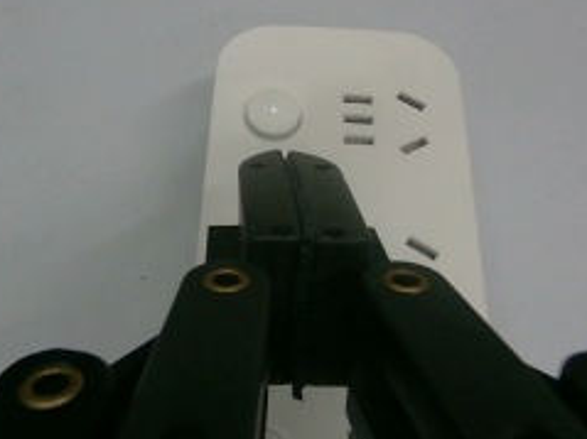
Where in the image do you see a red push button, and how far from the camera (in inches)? I'd need a view that shows the red push button, and this one doesn't.
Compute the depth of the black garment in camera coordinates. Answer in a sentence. I don't see a black garment.
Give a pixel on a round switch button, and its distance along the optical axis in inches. 273,114, 5.6 inches
